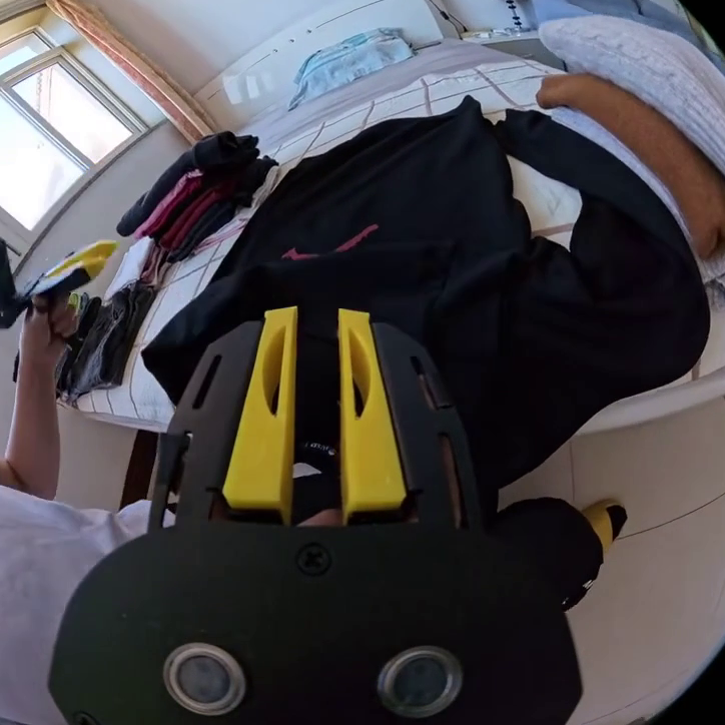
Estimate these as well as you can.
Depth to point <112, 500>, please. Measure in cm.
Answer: 102.5 cm
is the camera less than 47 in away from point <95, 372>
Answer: yes
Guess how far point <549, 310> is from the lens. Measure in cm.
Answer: 21.7 cm
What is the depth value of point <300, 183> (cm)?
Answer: 50.5 cm
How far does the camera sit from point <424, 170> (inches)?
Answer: 14.5 in
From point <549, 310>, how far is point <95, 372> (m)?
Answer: 0.904 m
